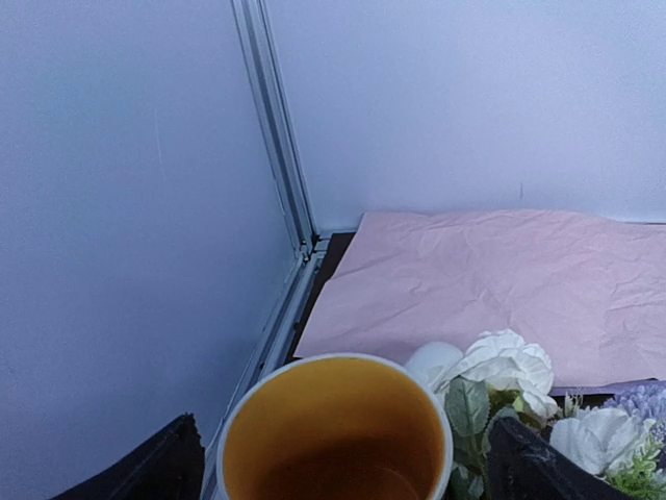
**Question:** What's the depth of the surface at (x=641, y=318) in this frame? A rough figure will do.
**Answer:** 25 cm

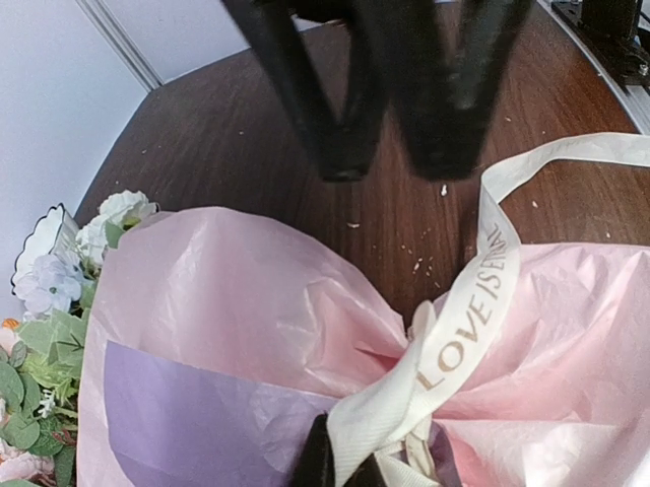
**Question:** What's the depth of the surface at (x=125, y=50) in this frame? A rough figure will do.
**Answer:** 52 cm

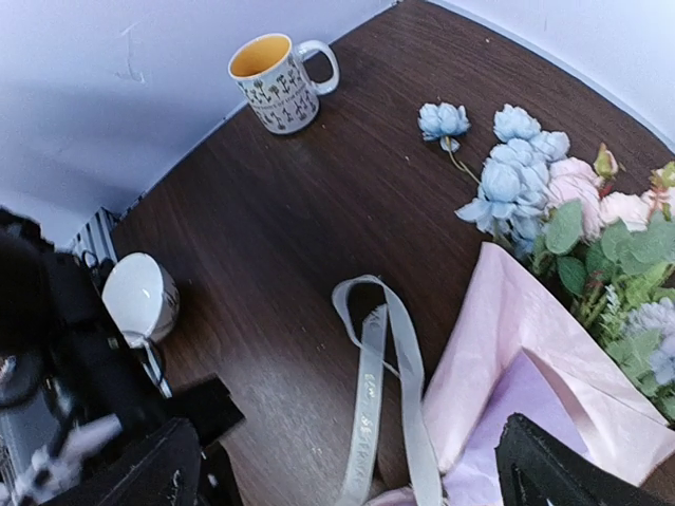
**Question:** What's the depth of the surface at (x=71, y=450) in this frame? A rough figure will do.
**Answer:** 11 cm

